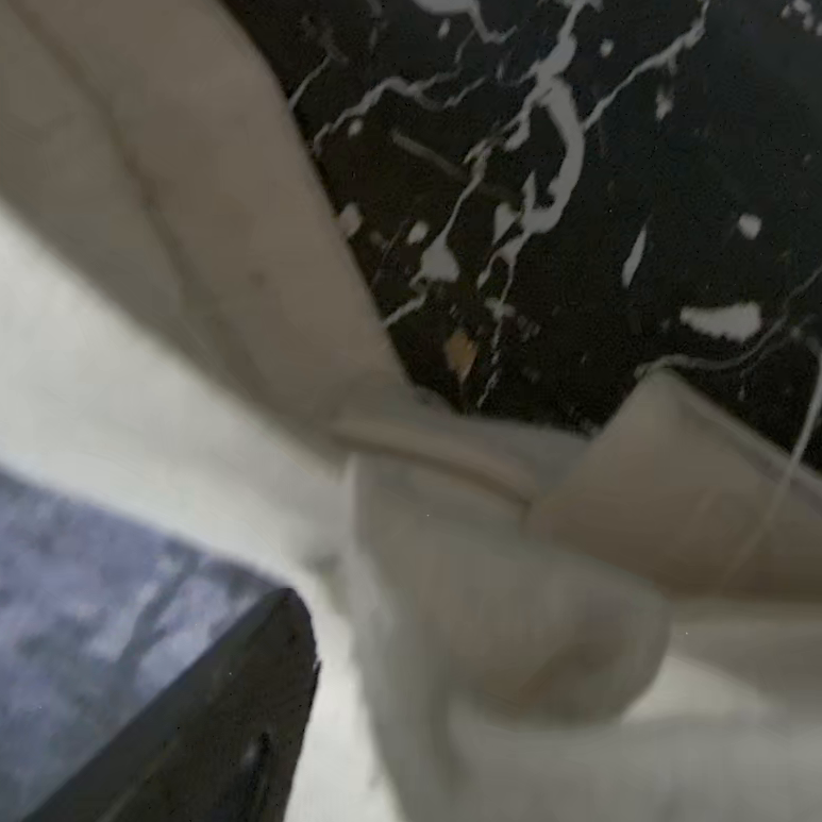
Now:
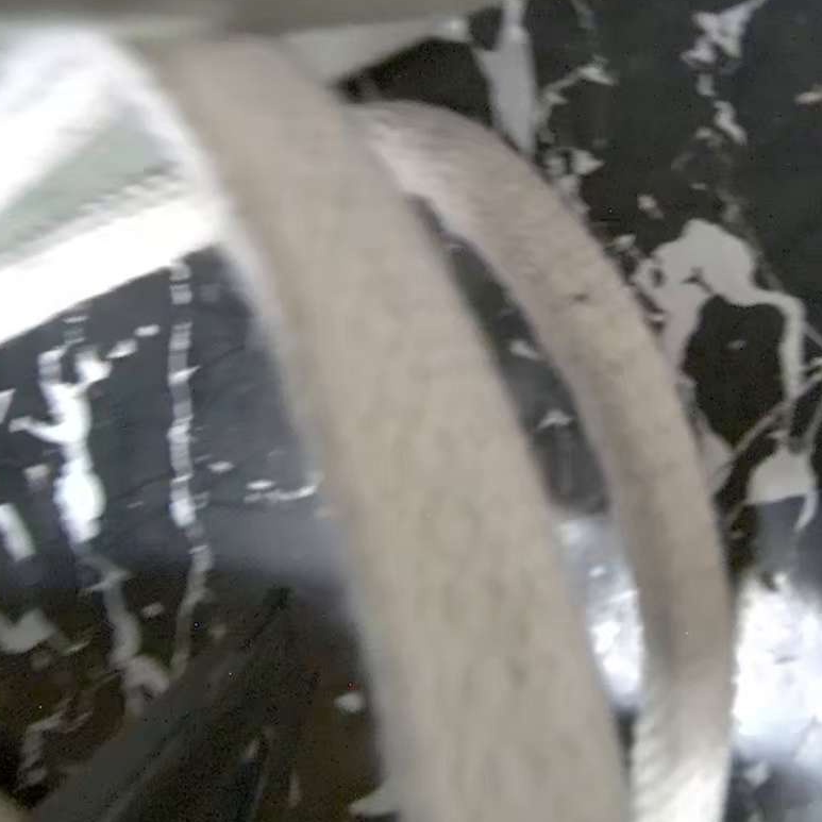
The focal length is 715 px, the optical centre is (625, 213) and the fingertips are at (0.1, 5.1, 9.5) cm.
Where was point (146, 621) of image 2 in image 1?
[592, 54]
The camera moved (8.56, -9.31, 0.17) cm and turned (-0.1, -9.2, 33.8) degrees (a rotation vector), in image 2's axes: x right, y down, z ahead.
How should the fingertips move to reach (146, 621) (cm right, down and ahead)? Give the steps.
Same point in image 1: (592, 54)
Lens distortion: small
With the camera's turn undone = (592, 54) rotated by (0.1, 9.2, -33.8) degrees = (617, 66)
Shift in y = 66 - 621 = -555 px
Pixels from centre = 66 - 213 = -147 px
Depth = (focal length * move down - pixels from centre * move ahead) / shift = (715 * (-9.31) - (-147) * 0.17) / (-555) = (-6656.65 - (-24.99)) / (-555) = -6631.66 / (-555) = 11.9 cm
Right of the camera ≈ -7.9 cm
Down from the camera ≈ 6.3 cm
From the fingertips = (right, down, depth) - fingertips = (-7.9, 6.3, 11.9) - (0.1, 5.1, 9.5) = (-8.0, 1.2, 2.4) cm
If I closed now, would that point be between the fingertips? no
